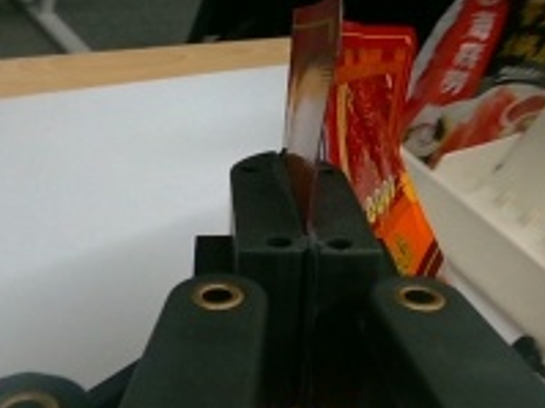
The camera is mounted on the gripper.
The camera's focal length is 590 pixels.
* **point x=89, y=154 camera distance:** 14.8 in
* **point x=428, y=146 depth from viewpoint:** 17.3 in
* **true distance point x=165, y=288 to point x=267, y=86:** 11.1 in
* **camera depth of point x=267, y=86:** 21.4 in
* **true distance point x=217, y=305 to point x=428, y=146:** 15.2 in
